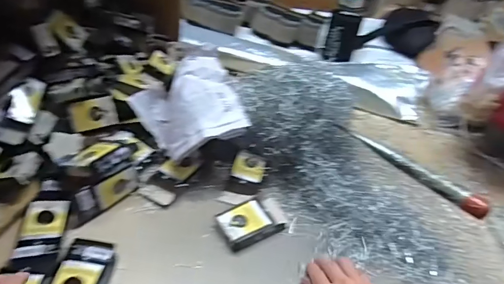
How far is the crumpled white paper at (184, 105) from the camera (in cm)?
63.1
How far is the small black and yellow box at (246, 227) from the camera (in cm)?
55.6
